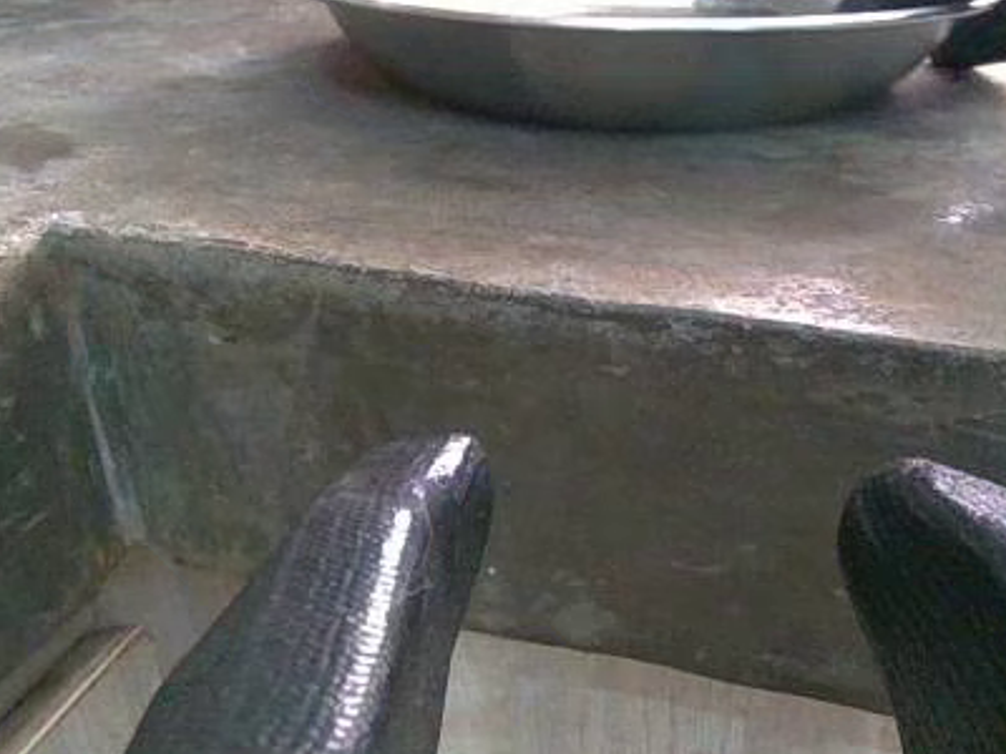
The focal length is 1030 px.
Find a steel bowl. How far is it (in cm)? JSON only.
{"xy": [526, 31], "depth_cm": 22.2}
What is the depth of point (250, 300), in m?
0.176
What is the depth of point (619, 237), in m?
0.183
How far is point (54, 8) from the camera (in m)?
0.364
